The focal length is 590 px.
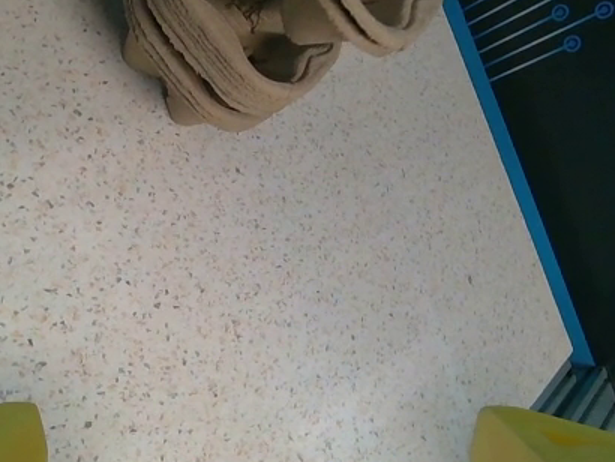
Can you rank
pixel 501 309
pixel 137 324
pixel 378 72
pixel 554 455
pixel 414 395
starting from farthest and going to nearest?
pixel 501 309
pixel 378 72
pixel 414 395
pixel 137 324
pixel 554 455

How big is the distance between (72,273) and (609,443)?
10.08 inches

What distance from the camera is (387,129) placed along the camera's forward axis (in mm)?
523

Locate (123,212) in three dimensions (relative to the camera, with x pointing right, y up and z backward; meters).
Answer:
(-0.101, 0.010, -0.312)

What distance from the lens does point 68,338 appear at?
0.895 feet

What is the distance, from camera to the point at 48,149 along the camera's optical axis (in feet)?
0.947

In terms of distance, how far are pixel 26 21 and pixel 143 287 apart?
15.6cm

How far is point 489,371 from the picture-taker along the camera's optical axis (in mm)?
541

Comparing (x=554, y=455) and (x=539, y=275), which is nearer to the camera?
(x=554, y=455)

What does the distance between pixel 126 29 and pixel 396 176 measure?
26.4cm

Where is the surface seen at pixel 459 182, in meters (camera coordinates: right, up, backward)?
(0.148, 0.048, -0.590)

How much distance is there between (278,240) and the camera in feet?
1.283

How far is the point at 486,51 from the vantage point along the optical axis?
28.37 inches

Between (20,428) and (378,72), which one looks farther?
(378,72)

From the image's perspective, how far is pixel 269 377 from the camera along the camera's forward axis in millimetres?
357

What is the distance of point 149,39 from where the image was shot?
0.288 metres

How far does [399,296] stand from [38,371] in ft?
0.954

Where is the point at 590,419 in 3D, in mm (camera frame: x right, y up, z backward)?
(306, -204, -667)

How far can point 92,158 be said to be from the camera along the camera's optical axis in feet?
1.002

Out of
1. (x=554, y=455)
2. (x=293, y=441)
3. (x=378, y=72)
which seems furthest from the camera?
(x=378, y=72)

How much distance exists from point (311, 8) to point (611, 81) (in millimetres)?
518

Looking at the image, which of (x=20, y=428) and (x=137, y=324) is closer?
(x=20, y=428)

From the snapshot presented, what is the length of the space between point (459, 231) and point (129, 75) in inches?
13.76
